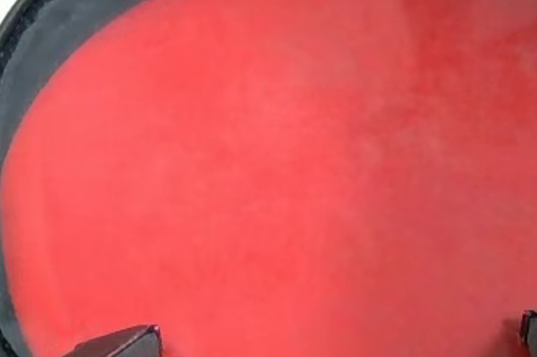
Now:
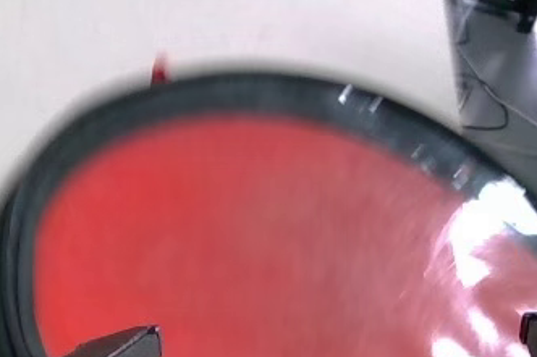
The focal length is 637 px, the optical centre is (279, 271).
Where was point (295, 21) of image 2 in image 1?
out of view
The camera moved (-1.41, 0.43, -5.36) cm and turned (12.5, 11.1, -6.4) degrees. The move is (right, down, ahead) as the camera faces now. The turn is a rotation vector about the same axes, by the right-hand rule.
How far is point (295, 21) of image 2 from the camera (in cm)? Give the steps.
Match in image 1: out of view, so can't triangulate
Depth ~ 30.4 cm
